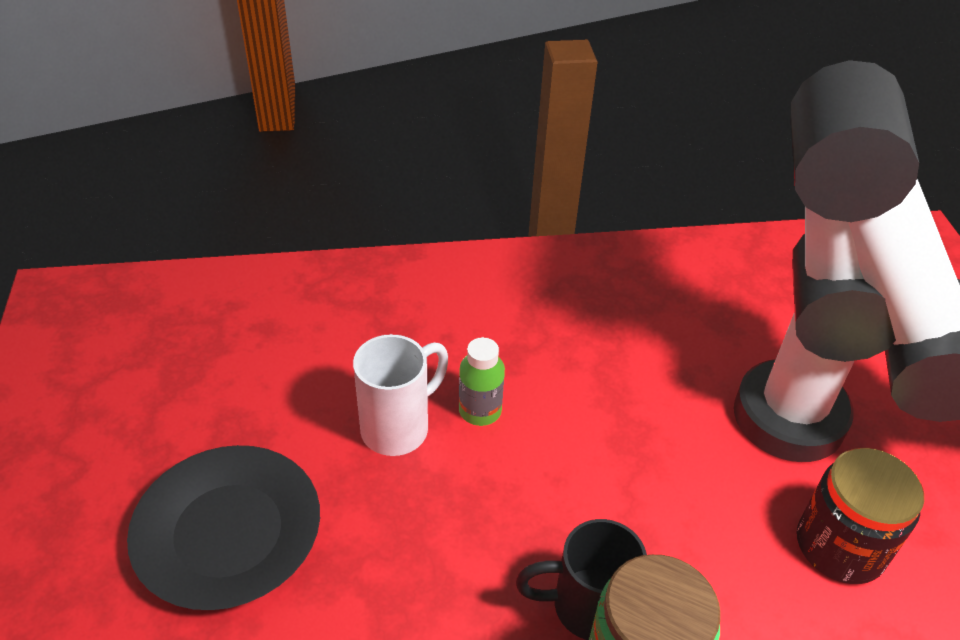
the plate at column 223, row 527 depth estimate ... 0.842 m
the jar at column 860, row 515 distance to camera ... 0.758 m
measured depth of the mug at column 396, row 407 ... 0.854 m
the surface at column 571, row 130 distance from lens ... 1.974 m
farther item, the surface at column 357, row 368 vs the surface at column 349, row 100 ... The surface at column 349, row 100
